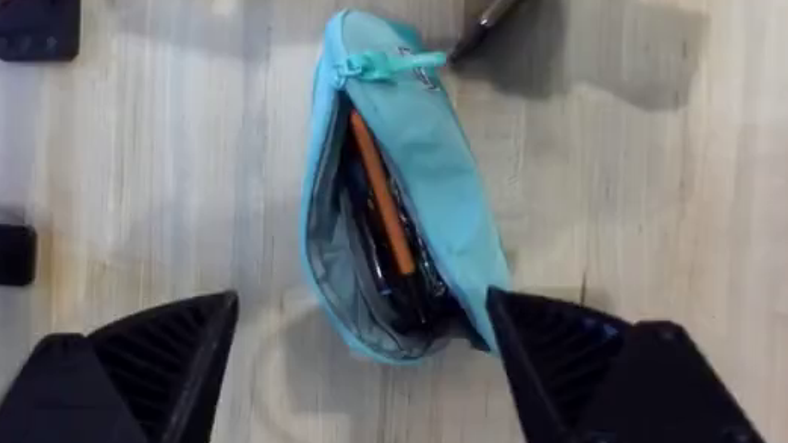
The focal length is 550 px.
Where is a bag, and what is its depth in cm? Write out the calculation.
Location: (377, 79)
Opposite edges: (302, 215), (475, 163)
Span in pixels = sqrt((475 - 302)^2 + (215 - 163)^2) = 181 px
Actual span: about 10.6 cm
Distance from the camera = focal length * actual span / span in pixels = 550 * 10.6 / 181 = 32.2 cm
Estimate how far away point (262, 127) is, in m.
0.40
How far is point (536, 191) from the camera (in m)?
0.38
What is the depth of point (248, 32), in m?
0.40
